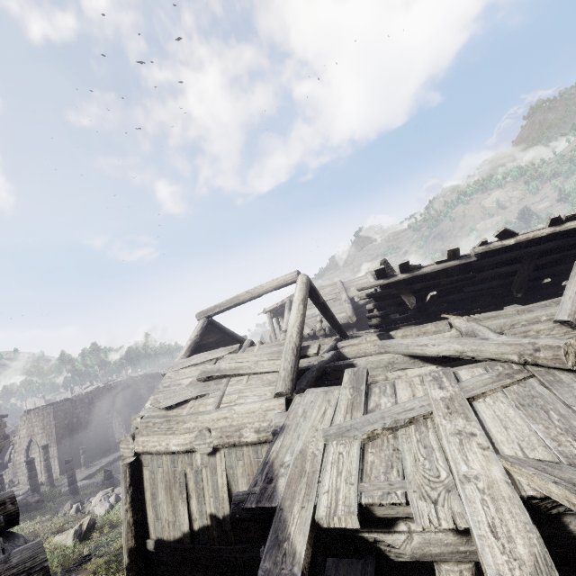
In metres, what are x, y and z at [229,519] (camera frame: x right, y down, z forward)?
(-1.31, 5.13, 6.38)

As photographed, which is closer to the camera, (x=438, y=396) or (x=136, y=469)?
(x=438, y=396)

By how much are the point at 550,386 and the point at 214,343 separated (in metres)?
10.7

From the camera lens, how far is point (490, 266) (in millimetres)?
10156

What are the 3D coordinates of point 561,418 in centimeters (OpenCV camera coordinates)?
(324, 154, 342)

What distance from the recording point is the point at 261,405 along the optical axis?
6.34 metres

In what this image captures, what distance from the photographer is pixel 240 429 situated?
641 cm

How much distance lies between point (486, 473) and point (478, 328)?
20.7 ft

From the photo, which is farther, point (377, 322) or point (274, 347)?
point (377, 322)

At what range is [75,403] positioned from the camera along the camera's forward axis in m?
32.5

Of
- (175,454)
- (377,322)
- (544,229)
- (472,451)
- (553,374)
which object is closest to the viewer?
(472,451)

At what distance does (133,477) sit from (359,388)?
6.37 m

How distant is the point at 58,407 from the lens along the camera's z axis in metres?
30.7

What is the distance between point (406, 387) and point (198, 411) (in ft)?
16.3

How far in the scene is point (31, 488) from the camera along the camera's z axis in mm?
21531

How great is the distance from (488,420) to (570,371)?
1591mm

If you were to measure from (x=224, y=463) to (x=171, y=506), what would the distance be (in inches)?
79.4

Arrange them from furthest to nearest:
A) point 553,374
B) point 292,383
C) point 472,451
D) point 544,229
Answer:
point 544,229 > point 292,383 > point 553,374 > point 472,451

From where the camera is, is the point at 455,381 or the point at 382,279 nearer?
the point at 455,381

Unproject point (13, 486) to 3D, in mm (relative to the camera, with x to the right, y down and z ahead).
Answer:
(-28324, 20510, 29766)

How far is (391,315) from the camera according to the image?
1267 cm

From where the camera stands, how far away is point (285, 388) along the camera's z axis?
6273mm

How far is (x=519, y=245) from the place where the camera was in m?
9.33
